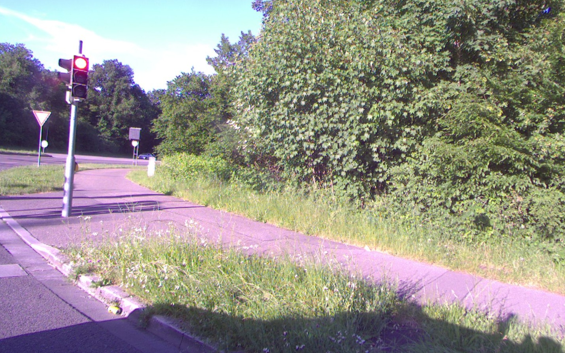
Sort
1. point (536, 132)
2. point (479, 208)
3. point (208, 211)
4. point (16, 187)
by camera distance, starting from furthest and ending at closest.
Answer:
point (16, 187), point (208, 211), point (536, 132), point (479, 208)

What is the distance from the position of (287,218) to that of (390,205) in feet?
9.09

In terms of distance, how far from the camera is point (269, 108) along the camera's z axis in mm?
11514

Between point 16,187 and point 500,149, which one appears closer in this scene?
point 500,149

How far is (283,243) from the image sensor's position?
7.40m

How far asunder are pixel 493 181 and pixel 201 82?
25318 millimetres

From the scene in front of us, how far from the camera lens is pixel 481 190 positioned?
794cm

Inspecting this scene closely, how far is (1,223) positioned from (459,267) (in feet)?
27.2

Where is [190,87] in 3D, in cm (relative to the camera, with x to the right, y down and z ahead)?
(-668, -628, 2929)

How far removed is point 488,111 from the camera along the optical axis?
7.60 m

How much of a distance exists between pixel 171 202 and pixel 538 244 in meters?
9.44

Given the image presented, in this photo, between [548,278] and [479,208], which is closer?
[548,278]

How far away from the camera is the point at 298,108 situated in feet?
36.5

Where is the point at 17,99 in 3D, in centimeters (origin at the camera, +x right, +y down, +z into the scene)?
(-4394, -1224, 6905)

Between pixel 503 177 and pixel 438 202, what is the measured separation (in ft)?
4.78

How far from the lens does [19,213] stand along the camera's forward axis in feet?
28.1

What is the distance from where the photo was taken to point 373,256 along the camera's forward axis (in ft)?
22.5

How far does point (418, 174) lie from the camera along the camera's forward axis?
8.86m

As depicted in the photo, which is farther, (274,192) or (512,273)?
(274,192)

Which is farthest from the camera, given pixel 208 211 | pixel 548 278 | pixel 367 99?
pixel 208 211

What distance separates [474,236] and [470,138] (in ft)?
6.74

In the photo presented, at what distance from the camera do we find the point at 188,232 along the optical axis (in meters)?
7.77

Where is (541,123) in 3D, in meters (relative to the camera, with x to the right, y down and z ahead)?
(5.26, -1.03, 7.51)
